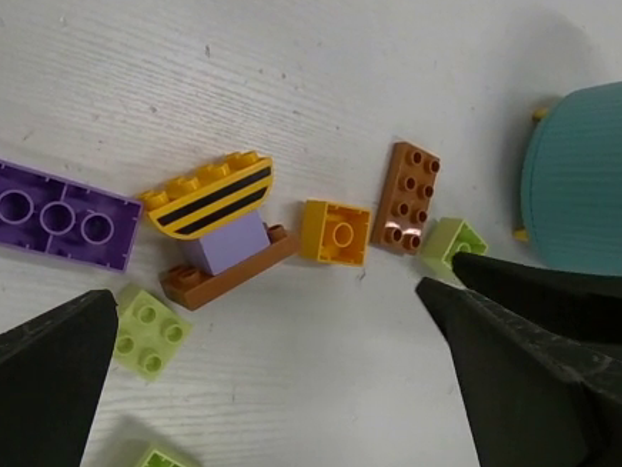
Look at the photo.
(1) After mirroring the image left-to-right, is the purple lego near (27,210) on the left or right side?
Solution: right
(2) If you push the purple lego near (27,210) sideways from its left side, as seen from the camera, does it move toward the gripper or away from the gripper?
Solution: toward the gripper
